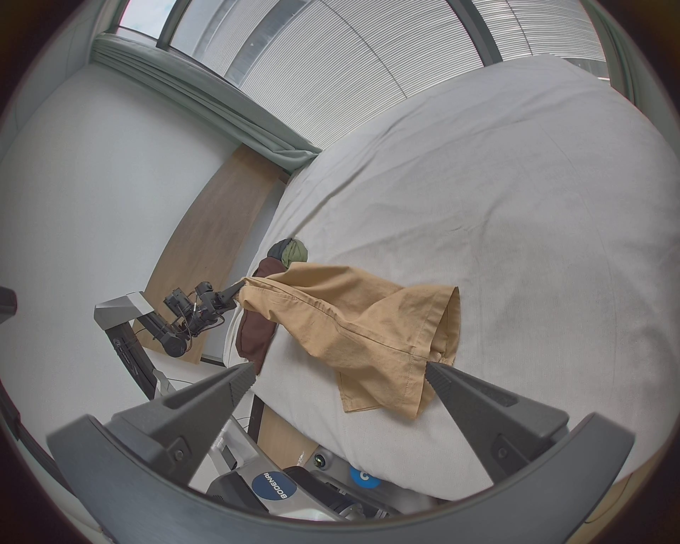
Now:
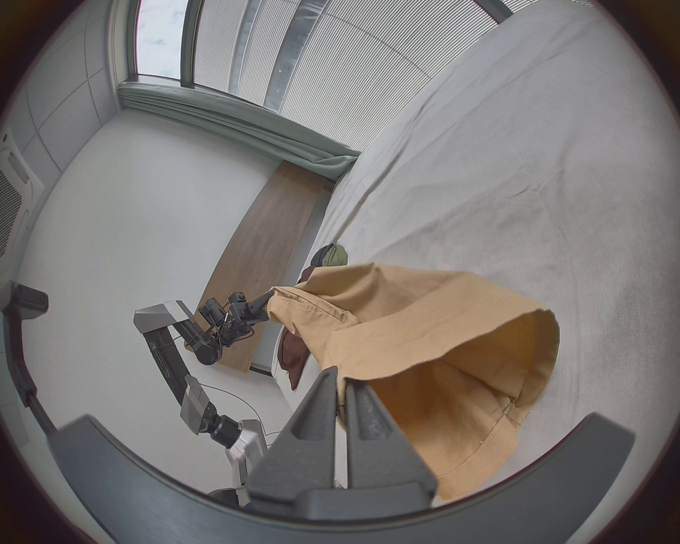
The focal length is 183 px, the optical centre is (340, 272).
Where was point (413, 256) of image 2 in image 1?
[372, 261]
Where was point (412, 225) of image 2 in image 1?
[371, 235]
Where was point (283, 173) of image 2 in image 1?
[240, 157]
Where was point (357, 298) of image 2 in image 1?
[332, 290]
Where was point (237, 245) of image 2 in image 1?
[187, 229]
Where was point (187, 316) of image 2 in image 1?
[152, 307]
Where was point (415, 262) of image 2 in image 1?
[374, 266]
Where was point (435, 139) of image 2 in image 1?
[398, 164]
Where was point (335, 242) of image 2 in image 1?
[293, 237]
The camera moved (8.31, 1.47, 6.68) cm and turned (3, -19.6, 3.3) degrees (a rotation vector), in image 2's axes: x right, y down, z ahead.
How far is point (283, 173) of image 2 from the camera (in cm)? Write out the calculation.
Match in image 1: (240, 157)
Lens distortion: too large to triangulate
Estimated depth ≈ 126.7 cm
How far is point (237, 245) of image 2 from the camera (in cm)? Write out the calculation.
Match in image 1: (187, 229)
Lens distortion: too large to triangulate
Estimated depth ≈ 101.6 cm
